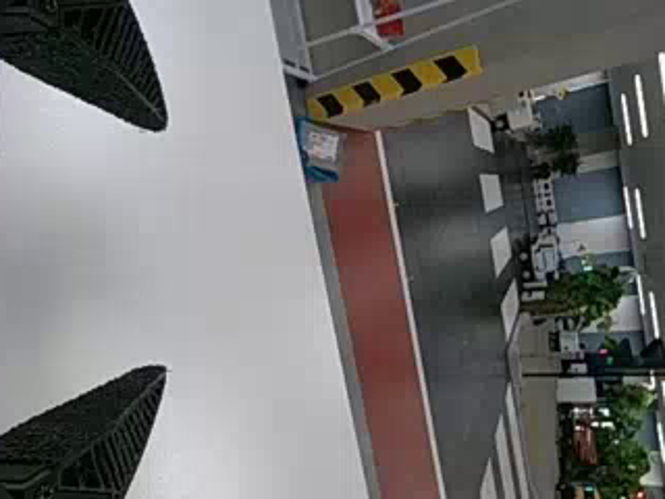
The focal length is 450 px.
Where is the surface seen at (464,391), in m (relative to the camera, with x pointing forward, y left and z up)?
(4.057, -1.204, -1.297)

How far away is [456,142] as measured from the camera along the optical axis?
5.17m

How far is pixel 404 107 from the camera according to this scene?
2.24m

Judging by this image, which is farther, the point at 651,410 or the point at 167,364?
the point at 651,410

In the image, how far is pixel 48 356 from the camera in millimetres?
219

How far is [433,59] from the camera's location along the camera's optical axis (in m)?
1.82

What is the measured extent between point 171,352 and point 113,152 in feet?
0.41

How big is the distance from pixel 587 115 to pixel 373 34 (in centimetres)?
1154.4

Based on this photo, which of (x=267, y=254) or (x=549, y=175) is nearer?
(x=267, y=254)

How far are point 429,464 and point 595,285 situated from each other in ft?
22.65

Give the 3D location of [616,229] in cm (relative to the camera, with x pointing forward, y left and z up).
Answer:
(1113.3, -721.4, 50.2)

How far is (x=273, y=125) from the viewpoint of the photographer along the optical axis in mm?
405

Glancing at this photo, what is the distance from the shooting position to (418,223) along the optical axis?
351.7 cm

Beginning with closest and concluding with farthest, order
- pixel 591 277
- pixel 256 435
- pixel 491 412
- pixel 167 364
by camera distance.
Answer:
pixel 167 364 < pixel 256 435 < pixel 491 412 < pixel 591 277

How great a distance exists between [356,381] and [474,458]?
2.39 m

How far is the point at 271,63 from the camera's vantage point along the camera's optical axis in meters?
0.41

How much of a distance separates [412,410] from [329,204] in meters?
1.53

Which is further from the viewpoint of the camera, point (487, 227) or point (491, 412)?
point (487, 227)

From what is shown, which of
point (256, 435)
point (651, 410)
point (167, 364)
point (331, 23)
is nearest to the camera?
point (167, 364)

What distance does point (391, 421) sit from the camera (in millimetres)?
2656

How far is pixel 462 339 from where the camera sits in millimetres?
4212

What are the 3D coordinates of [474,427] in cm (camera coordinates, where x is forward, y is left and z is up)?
(417.2, -133.8, -166.9)

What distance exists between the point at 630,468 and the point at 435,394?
8.32 m
